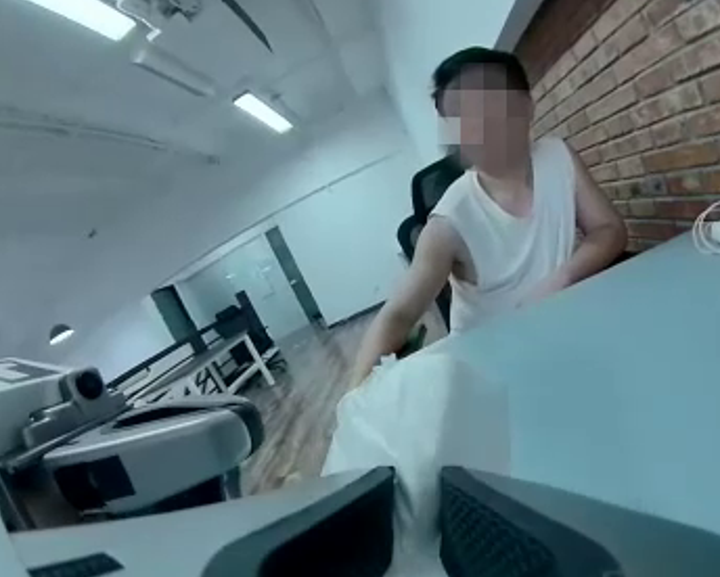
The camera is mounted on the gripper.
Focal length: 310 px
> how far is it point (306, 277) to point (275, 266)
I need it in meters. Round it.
That's roughly 0.52 m.
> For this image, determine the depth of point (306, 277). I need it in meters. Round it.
The camera is 4.92 m from point (306, 277).
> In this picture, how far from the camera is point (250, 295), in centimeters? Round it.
Roughly 505 cm from the viewpoint.
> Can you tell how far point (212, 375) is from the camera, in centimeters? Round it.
Depth: 366 cm.
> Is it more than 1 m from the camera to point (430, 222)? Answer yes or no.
No
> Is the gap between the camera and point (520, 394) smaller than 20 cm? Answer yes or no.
No
